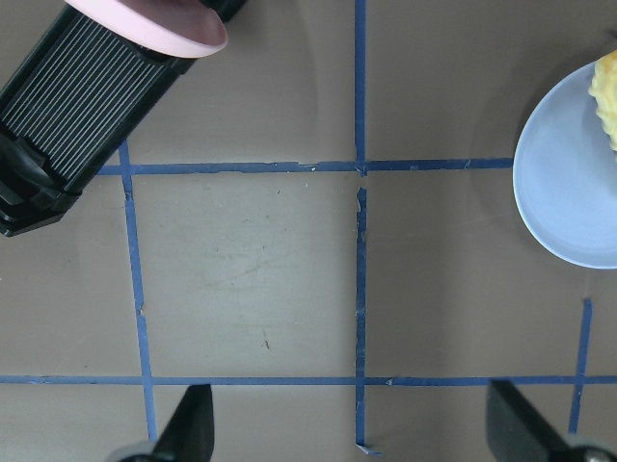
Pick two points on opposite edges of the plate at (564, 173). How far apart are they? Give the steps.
Actual span ≈ 17.1 cm
Edge pixels: (564, 79), (564, 259)
Span in pixels = 259 - 79 = 180 px
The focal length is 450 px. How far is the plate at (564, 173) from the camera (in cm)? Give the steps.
Depth = focal length * actual span / span in pixels = 450 * 17.1 / 180 = 42.8 cm
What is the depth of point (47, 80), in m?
0.421
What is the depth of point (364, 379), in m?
0.498
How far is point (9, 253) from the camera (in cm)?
47.7
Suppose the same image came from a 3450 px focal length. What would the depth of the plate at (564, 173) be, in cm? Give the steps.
Depth = focal length * actual span / span in pixels = 3450 * 17.1 / 180 = 327.8 cm
